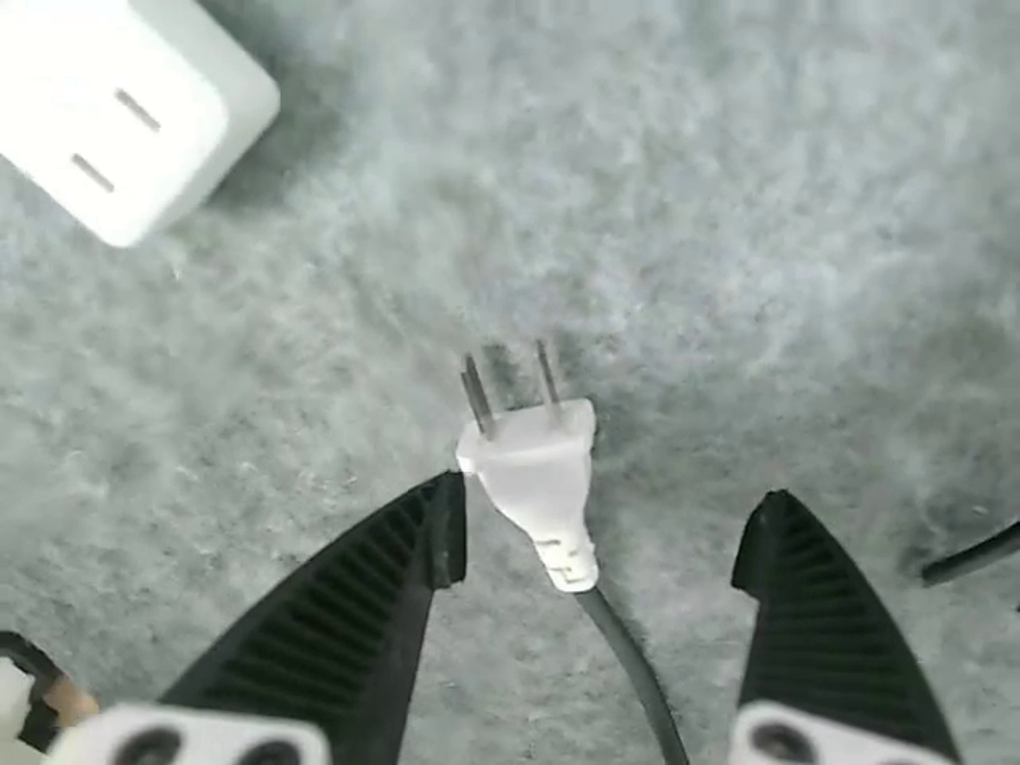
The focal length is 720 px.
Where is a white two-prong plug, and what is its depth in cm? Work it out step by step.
Pixel: (529, 455)
Opposite edges: (461, 469), (590, 467)
Apparent span = √((590 − 461)² + (469 − 467)²) = 129 px
Actual span ≈ 2.4 cm
Distance from the camera = focal length × actual span ÷ apparent span = 720 × 2.4 ÷ 129 = 13.4 cm
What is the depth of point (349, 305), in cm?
12.9
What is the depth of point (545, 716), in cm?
18.0
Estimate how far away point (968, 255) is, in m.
0.12
